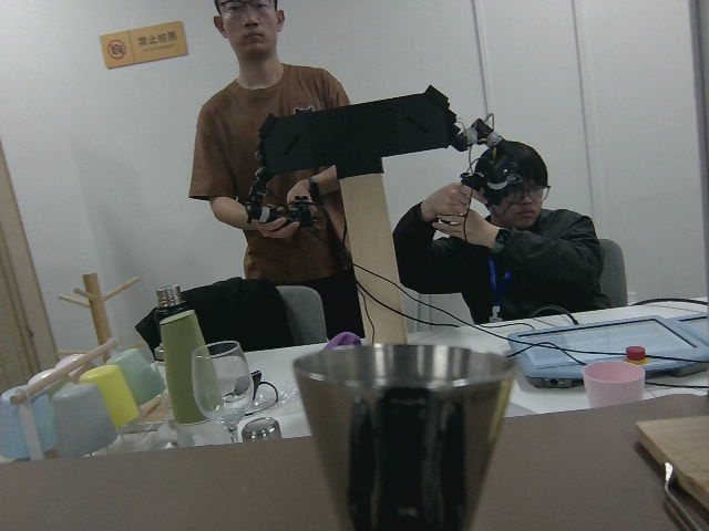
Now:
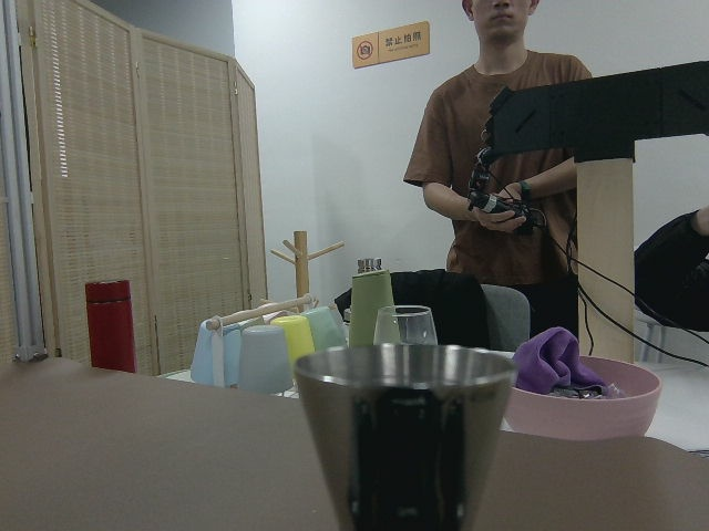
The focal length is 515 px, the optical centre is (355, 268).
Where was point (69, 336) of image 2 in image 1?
out of view
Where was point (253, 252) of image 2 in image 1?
[24, 284]
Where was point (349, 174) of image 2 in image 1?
[122, 181]
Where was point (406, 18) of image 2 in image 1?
[158, 16]
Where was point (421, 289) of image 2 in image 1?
[221, 301]
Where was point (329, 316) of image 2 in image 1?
[139, 357]
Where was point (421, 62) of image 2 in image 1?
[181, 63]
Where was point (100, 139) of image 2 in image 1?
out of view
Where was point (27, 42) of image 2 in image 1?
out of view
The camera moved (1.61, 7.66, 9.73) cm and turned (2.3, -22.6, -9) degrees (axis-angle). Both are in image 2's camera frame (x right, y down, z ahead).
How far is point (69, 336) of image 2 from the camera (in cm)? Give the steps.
Same point in image 1: out of view, so can't triangulate
Depth ≈ 133.3 cm
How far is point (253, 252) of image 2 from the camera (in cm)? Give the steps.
Same point in image 1: (24, 284)
Lens distortion: small
Corrected for the turn = (24, 284) rotated by (-2.3, 22.6, 9) degrees = (262, 271)
Disparity in y = 271 - 252 = 19 px
Pixels from centre = 271 - 268 = 3 px
Depth = (focal length × move down - pixels from centre × move ahead) / disparity = (515 × 7.66 - 3 × 9.73) / 19 = (3944.9 - 29.19) / 19 = 3915.71 / 19 = 206.1 cm
